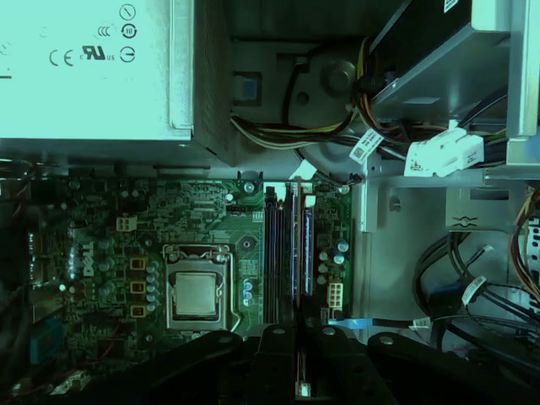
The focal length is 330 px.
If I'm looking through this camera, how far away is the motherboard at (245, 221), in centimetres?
25.5cm
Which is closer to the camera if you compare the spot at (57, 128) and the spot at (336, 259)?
The spot at (57, 128)
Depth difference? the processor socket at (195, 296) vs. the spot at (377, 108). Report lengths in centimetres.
3.6cm
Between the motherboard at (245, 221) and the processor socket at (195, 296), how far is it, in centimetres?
6.8cm
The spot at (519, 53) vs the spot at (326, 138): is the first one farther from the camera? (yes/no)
No
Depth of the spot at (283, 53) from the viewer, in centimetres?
25.8cm
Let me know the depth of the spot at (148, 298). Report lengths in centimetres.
24.9cm
